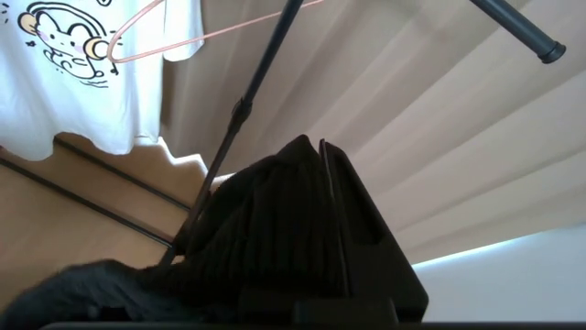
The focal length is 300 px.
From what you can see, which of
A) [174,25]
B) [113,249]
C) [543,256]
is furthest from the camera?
[113,249]

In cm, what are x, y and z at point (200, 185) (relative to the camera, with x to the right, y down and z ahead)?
(-42.0, 9.2, 134.8)

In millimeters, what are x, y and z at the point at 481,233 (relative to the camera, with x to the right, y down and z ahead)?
(671, 243, 1061)

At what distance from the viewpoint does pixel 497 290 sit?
0.98 m

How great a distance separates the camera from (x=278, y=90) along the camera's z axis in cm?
91.2

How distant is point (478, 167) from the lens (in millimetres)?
848

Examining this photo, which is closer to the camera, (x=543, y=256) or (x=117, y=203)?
(x=543, y=256)

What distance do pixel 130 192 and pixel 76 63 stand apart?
26.19 inches

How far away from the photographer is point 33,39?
583mm

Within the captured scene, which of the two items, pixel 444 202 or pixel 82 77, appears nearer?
pixel 82 77

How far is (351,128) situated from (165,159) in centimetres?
86.1

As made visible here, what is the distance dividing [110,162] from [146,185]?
0.563ft

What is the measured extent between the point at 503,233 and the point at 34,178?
1673mm

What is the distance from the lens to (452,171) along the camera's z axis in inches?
35.24

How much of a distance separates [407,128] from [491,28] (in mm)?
307

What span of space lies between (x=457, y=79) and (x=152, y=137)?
0.93 meters

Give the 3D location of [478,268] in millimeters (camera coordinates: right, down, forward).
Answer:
(678, 376, 1086)

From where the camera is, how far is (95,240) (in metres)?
1.07

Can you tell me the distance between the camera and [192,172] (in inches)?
53.55

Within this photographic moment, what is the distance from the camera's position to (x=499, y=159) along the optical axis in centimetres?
80.8

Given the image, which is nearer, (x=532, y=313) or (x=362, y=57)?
(x=362, y=57)

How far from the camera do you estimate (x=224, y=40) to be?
821mm

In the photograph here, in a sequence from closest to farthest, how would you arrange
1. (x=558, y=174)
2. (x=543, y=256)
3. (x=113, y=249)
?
(x=558, y=174), (x=543, y=256), (x=113, y=249)
